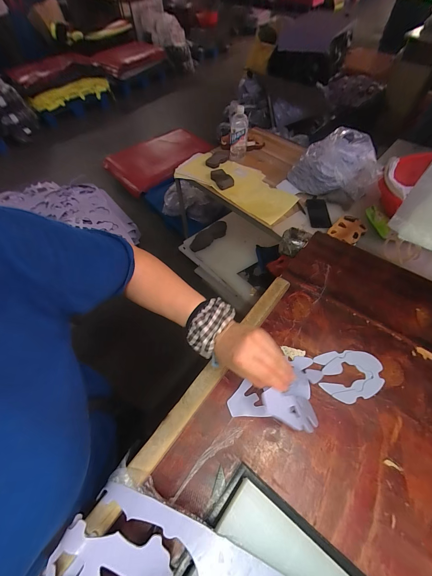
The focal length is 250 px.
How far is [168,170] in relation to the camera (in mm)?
1895

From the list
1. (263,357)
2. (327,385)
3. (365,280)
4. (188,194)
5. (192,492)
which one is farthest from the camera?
(188,194)

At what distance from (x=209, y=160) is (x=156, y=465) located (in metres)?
1.16

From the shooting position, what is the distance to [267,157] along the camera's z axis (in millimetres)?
1220

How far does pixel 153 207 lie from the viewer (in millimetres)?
1807

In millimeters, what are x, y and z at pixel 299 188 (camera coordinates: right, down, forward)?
(357, -426, 1051)

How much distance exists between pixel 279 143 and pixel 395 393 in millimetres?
1228

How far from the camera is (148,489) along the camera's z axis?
1.113ft

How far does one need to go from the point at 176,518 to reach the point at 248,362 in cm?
22.1

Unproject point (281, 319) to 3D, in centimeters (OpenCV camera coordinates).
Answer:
(13.8, 6.6, 51.5)

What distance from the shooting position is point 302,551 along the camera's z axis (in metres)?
0.30

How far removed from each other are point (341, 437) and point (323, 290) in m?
0.28

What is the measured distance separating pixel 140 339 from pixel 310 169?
123.6cm

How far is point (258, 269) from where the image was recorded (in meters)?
1.32

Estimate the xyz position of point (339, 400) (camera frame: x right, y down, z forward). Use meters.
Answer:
(0.213, 0.195, 0.423)

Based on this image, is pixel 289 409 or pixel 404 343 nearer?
pixel 289 409

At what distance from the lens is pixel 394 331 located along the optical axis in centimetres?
49.1

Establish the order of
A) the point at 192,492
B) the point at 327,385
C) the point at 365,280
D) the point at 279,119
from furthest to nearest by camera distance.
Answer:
1. the point at 279,119
2. the point at 365,280
3. the point at 327,385
4. the point at 192,492

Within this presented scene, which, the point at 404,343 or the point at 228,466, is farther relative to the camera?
the point at 404,343

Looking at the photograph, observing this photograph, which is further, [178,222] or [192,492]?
[178,222]

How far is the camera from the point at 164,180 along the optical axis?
1835 millimetres

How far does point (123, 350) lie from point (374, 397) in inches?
50.91

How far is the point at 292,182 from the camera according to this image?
1054 mm
